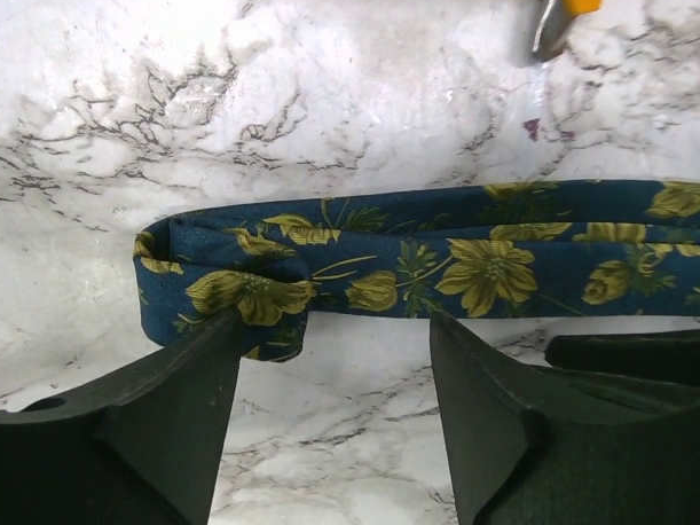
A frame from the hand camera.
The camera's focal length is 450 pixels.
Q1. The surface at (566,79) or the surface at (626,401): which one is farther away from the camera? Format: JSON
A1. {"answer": "surface at (566,79)"}

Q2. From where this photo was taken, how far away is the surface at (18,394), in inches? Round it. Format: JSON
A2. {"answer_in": 7}

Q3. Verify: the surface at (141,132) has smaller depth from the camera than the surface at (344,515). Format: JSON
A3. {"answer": true}

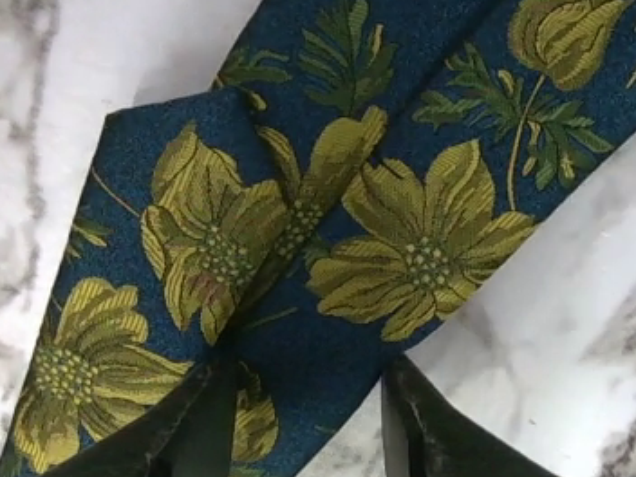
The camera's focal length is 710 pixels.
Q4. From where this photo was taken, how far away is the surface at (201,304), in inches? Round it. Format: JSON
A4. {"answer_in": 5}

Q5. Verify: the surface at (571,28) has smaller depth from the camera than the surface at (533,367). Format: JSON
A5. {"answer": true}

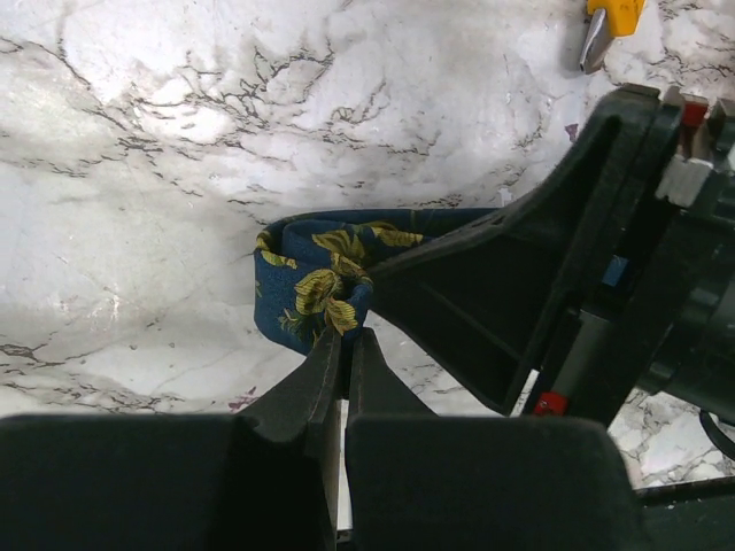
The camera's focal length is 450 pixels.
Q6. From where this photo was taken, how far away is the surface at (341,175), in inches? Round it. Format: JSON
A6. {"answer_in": 7}

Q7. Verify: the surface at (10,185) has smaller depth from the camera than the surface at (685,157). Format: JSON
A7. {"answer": false}

